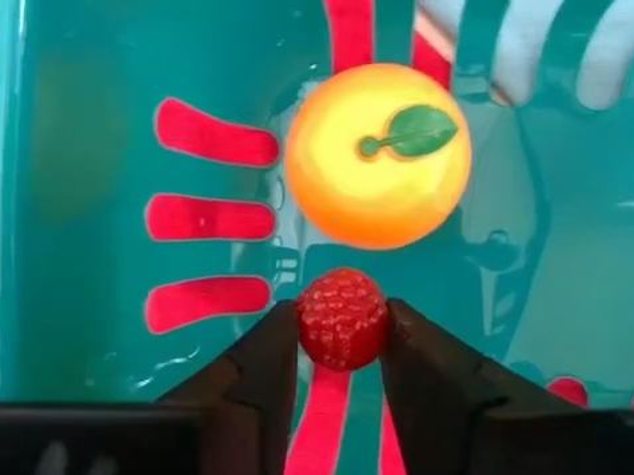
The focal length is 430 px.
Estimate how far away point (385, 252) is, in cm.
15.4
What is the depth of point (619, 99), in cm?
13.7
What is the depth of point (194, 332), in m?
0.137
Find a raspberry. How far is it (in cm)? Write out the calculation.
Pixel: (341, 318)
Endpoints: (336, 270), (350, 369)
Apparent span = sqrt((350 - 336)^2 + (369 - 270)^2) = 100 px
Actual span: about 2.3 cm
Distance from the camera = focal length * actual span / apparent span = 430 * 2.3 / 100 = 9.9 cm
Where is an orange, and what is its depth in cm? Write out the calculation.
Pixel: (375, 158)
Endpoints: (378, 63), (378, 248)
Apparent span = 248 - 63 = 185 px
Actual span: about 4.9 cm
Distance from the camera = focal length * actual span / apparent span = 430 * 4.9 / 185 = 11.4 cm
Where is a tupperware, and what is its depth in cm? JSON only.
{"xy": [58, 212], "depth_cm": 9.1}
